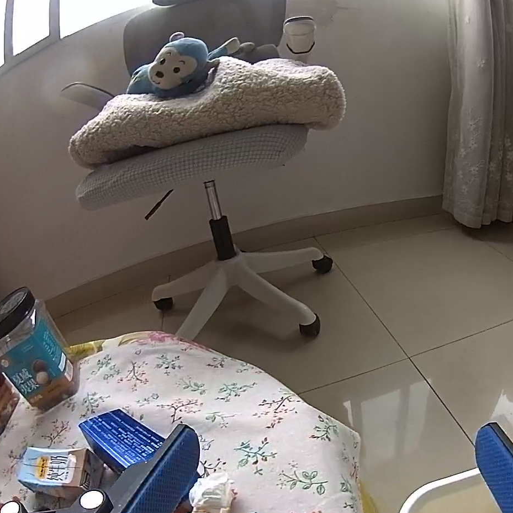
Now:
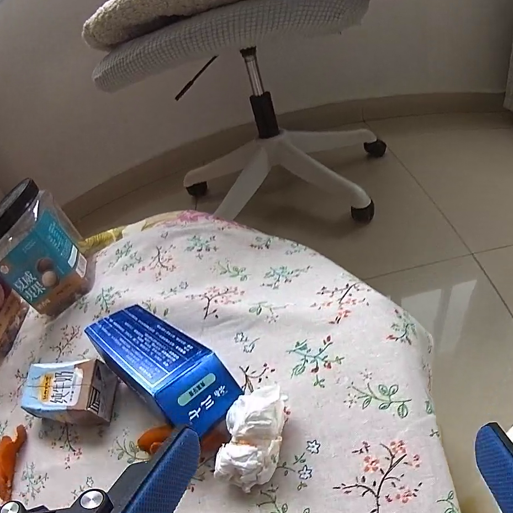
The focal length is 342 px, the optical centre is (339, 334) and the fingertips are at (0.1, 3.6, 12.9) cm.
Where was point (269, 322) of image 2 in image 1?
[221, 427]
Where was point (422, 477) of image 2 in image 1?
out of view
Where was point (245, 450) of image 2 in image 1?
out of view
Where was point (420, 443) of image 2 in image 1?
[334, 512]
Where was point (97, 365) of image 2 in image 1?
[87, 453]
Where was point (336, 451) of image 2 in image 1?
out of view
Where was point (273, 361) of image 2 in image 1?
[224, 457]
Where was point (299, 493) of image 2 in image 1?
out of view
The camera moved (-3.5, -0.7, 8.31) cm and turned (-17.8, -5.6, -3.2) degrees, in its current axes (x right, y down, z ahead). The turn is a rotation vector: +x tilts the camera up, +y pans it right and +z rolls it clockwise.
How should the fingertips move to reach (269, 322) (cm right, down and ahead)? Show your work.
In image 1: (221, 427)
Lens distortion: too large to triangulate
Depth ≈ 27.4 cm
Right of the camera = (x - centre x) * depth / focal length = (269 - 339) * 27.4 / 342 = -5.6 cm
Down from the camera = (y - centre y) * depth / focal length = (322 - 334) * 27.4 / 342 = -1.0 cm
Offset = (right, down, depth) - fingertips = (-5.6, -1.0, 27.4) - (0.1, 3.6, 12.9) = (-5.7, -4.6, 14.5) cm
Would closing now pinch that exact spot? no
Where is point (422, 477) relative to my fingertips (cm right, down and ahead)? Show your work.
In image 1: out of view, so can't triangulate
Depth ≈ 19.5 cm
Right of the camera ≈ 5.2 cm
Down from the camera ≈ 9.0 cm
Offset = (right, down, depth) - fingertips = (5.2, 9.0, 19.5) - (0.1, 3.6, 12.9) = (5.1, 5.4, 6.6) cm
Would closing now pinch that exact spot? no
